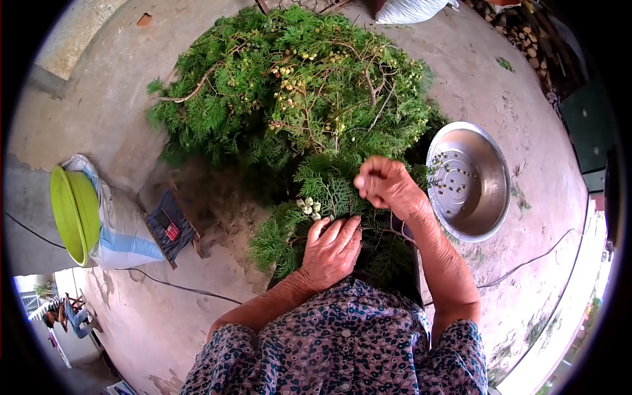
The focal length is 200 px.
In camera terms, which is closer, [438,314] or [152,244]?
[438,314]

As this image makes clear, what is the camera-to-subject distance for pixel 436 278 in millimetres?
256

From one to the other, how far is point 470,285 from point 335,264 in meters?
0.228

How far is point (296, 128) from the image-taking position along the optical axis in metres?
0.533

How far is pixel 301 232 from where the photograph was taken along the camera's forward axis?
340 millimetres

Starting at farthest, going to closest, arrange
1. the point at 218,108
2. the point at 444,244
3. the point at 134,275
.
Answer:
1. the point at 134,275
2. the point at 218,108
3. the point at 444,244

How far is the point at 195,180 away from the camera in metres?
0.851

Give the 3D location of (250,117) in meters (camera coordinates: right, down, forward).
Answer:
(-0.214, -0.275, 0.651)

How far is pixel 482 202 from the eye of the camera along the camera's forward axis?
25.87 inches

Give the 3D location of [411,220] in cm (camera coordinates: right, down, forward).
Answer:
(15.0, 3.7, 27.5)

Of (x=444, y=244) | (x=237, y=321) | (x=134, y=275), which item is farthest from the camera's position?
(x=134, y=275)

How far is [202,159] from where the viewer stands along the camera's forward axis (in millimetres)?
837

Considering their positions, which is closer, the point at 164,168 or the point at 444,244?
the point at 444,244

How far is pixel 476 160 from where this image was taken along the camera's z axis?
676mm

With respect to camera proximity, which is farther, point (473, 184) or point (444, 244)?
point (473, 184)

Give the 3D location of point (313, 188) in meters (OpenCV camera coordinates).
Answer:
(0.002, -0.014, 0.333)

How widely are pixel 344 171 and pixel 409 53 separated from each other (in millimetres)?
965

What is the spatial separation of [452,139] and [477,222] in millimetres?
367

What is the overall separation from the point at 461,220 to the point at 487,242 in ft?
0.848

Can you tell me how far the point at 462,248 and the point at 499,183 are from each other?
34.3cm

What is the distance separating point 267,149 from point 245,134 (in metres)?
0.097

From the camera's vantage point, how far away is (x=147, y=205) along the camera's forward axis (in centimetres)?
85.5

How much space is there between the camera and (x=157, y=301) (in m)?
0.852
